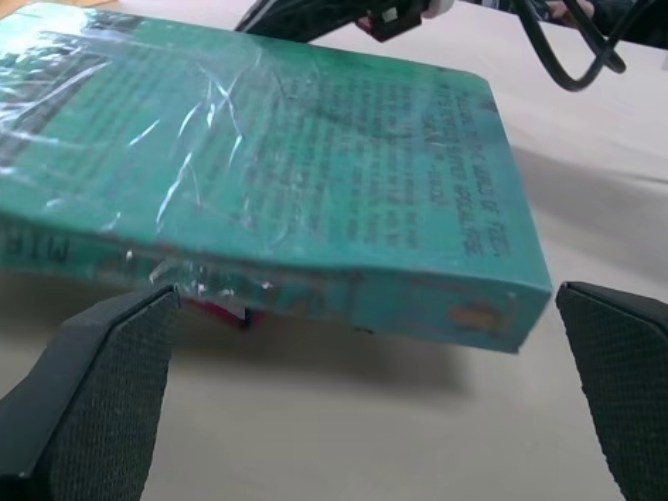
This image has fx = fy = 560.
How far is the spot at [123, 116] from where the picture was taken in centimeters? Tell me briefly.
That's 20.0 cm.
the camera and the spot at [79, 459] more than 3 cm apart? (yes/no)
yes
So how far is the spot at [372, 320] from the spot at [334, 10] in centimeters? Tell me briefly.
It's about 17.3 cm.
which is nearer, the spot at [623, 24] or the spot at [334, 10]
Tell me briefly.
That would be the spot at [334, 10].
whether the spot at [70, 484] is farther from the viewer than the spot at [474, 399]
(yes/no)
no
